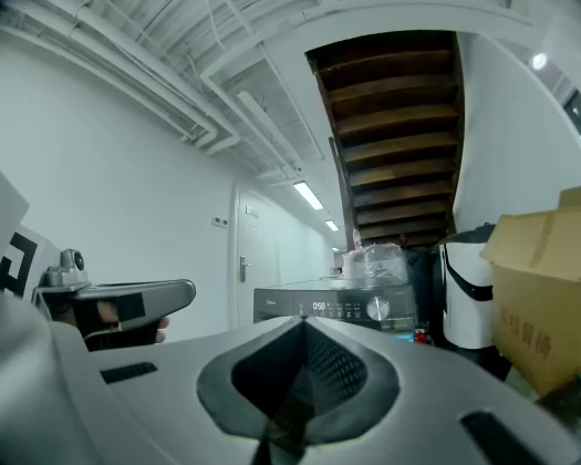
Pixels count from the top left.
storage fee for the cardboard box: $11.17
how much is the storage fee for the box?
the storage fee for the box is $11.17.

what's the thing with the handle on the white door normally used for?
it's used to open and close the door.

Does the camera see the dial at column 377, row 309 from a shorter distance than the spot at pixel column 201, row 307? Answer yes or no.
yes

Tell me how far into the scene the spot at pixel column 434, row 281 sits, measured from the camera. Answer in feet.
around 3.9 ft

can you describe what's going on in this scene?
it's a wide, distorted view of a white-walled indoor space with pipes along the ceiling and the underside of a wooden staircase overhead. a dark appliance with a display and a knob sits in the middle, with a cardboard box and other stuff stacked on the right. part of a grey gripper fills the foreground, and a hand is partly visible on the left.

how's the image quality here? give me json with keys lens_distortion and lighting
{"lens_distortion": "strong, fisheye-like", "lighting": "bright artificial ceiling lights"}

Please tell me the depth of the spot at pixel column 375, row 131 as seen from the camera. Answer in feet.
around 4.2 ft

